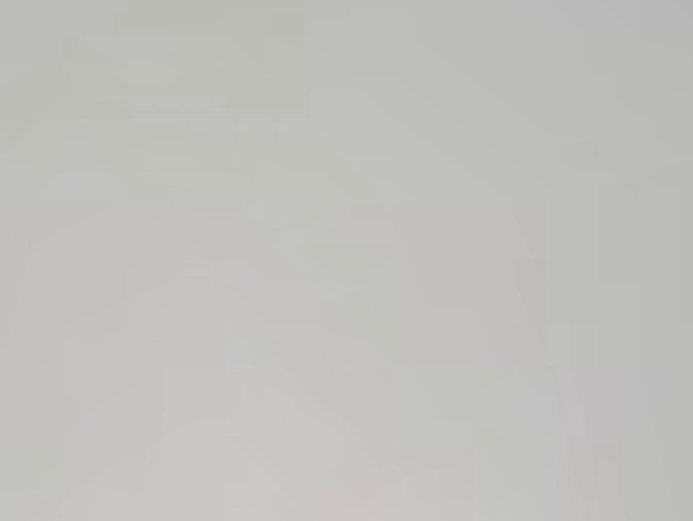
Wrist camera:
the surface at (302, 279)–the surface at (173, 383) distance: 3.0 cm
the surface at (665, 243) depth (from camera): 32.0 cm
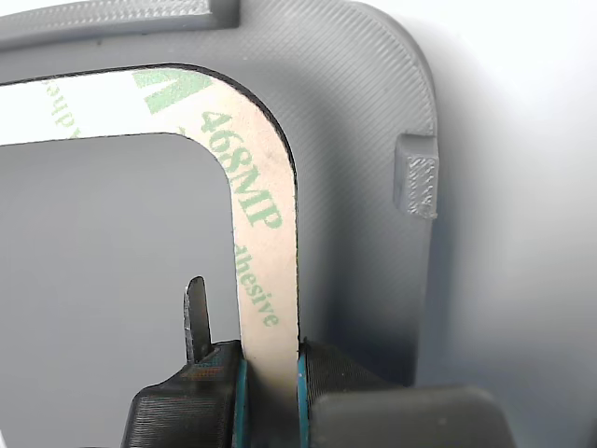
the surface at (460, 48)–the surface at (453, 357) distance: 10.2 cm
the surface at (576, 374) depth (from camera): 20.6 cm
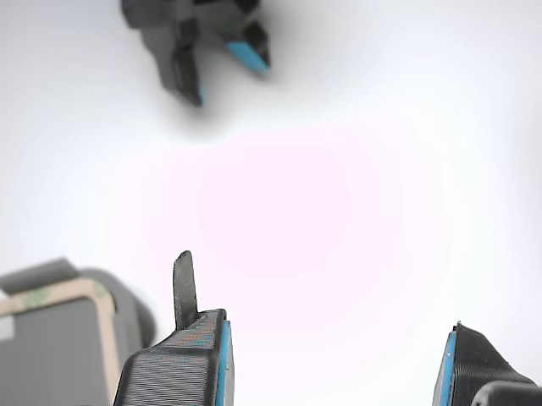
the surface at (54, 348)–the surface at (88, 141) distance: 19.6 cm
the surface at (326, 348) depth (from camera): 35.7 cm
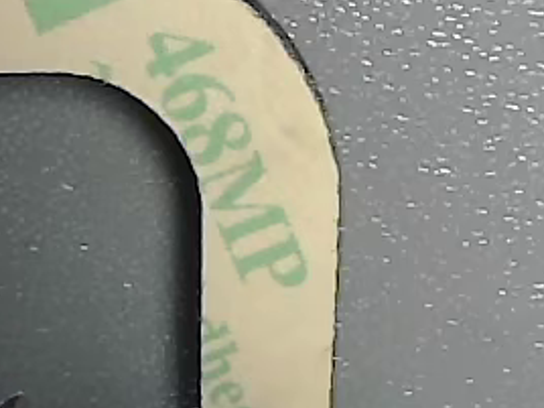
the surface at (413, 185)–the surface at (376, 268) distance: 0.8 cm
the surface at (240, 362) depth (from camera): 11.2 cm
